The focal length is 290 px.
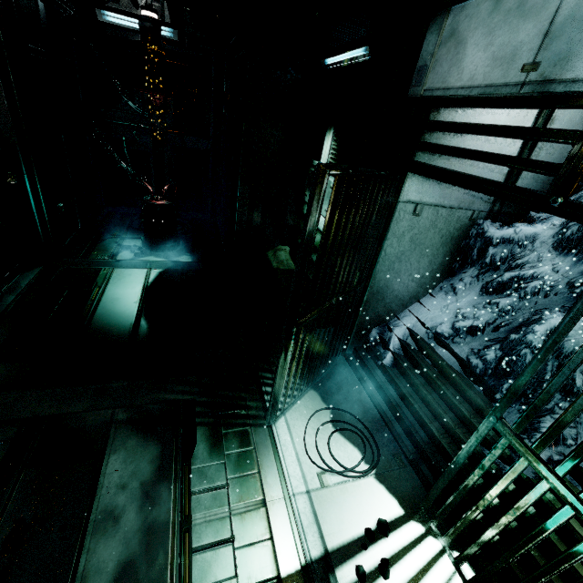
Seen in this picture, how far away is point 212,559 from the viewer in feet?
7.96

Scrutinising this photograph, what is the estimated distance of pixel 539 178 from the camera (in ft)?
13.5

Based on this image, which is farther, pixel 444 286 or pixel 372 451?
pixel 444 286

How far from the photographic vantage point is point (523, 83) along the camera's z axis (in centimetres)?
198

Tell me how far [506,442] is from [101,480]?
139 inches

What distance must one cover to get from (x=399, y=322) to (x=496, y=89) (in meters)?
3.23

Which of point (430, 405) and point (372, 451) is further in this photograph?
point (430, 405)

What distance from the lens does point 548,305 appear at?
3289 mm

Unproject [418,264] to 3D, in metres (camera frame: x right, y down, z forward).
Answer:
(1.89, -0.40, 4.33)

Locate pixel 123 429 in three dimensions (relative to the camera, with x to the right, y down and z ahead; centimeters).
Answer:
(-186, 153, 322)

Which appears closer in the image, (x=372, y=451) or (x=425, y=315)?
(x=372, y=451)

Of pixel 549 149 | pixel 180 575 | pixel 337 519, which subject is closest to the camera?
pixel 180 575

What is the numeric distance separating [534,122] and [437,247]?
1.82 metres

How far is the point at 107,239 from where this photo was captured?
7.45 meters

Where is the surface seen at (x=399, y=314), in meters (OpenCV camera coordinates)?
(1.77, 0.38, 4.78)

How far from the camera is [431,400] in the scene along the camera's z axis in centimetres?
371

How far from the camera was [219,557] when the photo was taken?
8.03 ft

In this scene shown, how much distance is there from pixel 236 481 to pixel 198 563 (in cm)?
68

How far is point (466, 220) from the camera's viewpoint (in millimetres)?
4152

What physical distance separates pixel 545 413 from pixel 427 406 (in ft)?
3.89

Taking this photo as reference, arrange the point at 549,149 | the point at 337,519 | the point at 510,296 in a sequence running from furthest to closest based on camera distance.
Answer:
the point at 549,149 > the point at 510,296 > the point at 337,519

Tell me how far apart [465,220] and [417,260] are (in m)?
0.84

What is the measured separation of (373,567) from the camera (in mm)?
2564
